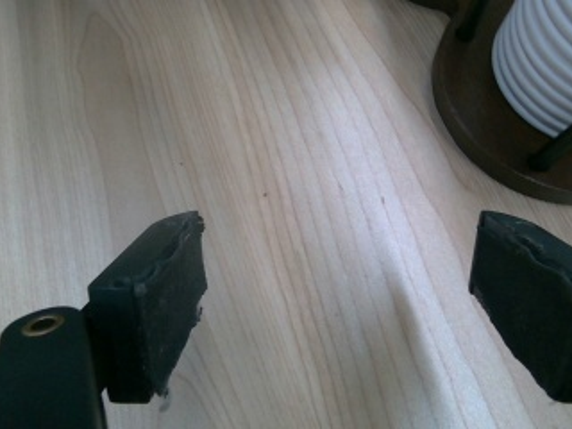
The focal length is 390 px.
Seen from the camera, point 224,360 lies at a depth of 13.7 centimeters.
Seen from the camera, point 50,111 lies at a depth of 17.8 centimeters.
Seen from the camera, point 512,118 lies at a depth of 14.8 centimeters.
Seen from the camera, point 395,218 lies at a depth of 14.9 centimeters.
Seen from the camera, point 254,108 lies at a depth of 17.1 centimeters.
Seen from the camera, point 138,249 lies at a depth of 8.0 centimeters.
